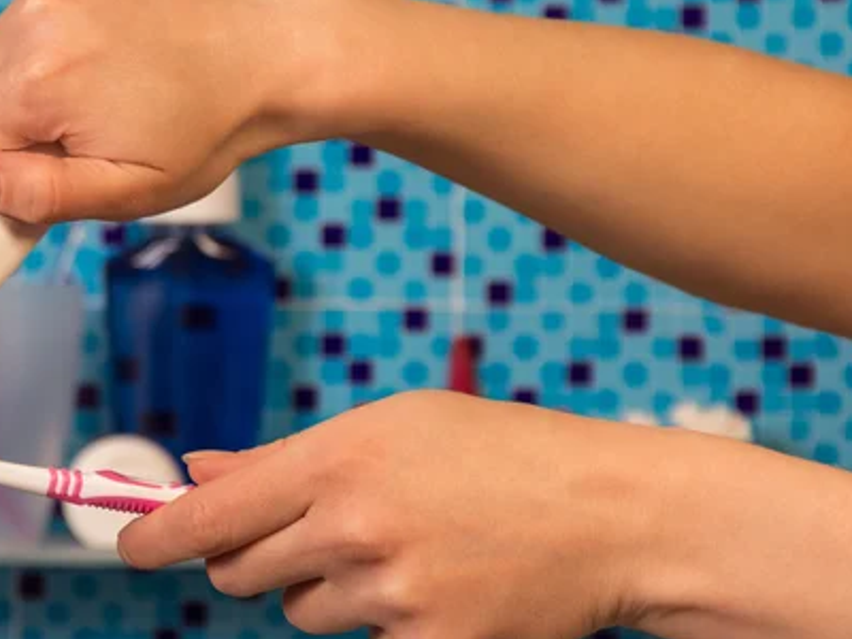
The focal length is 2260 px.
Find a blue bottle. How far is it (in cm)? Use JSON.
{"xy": [190, 331], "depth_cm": 97.2}
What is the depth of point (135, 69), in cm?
68.0
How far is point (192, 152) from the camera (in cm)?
69.1
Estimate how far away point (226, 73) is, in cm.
69.8
